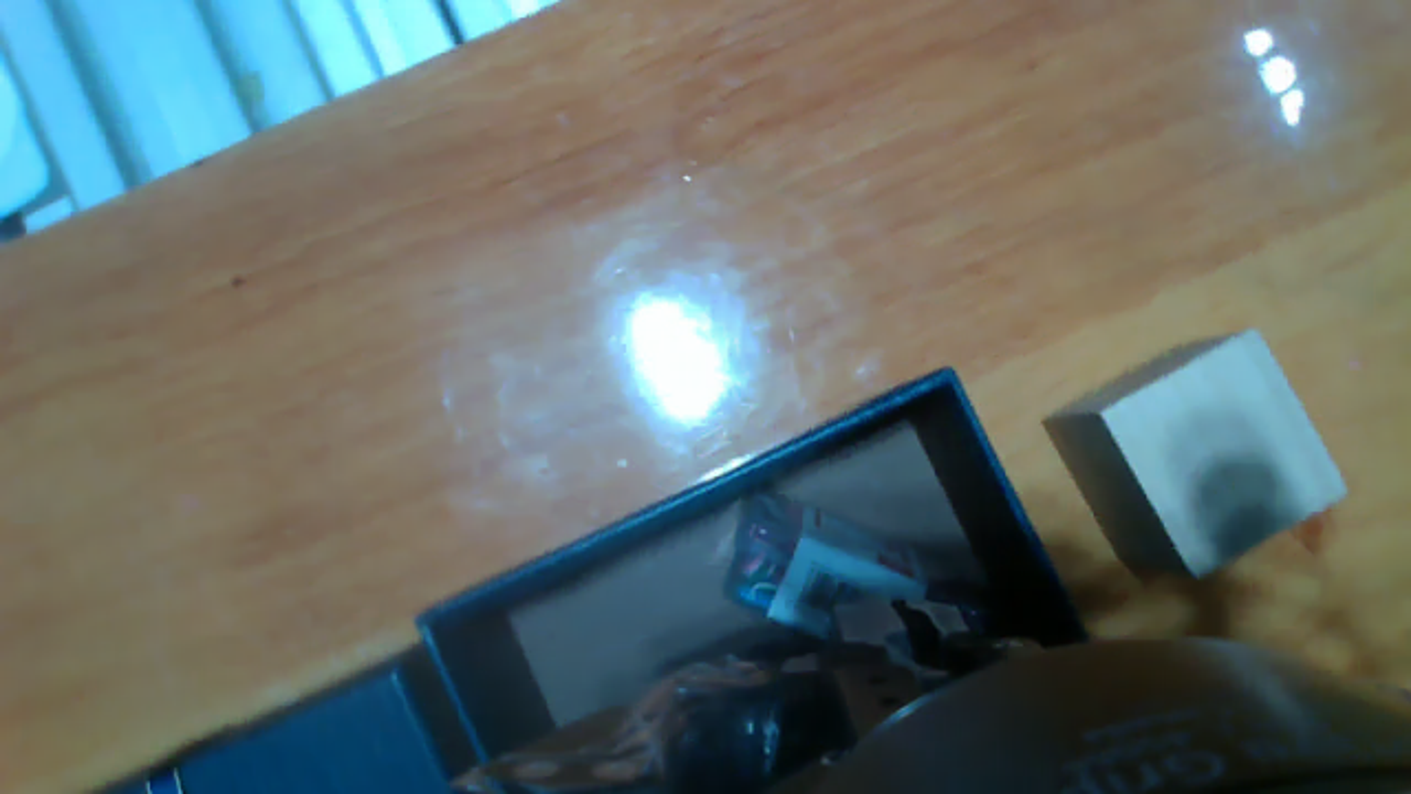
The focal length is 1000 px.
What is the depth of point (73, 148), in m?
0.325
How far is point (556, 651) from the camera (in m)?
0.312
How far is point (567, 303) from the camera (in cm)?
32.0
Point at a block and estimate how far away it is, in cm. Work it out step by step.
Location: (1193, 451)
Endpoints: (1095, 513), (1298, 401)
Apparent size = sqrt((1298 - 1095)^2 + (513 - 401)^2) = 232 px
True size ≈ 6.5 cm
Distance = focal length * true size / apparent size = 1000 * 6.5 / 232 = 28.0 cm
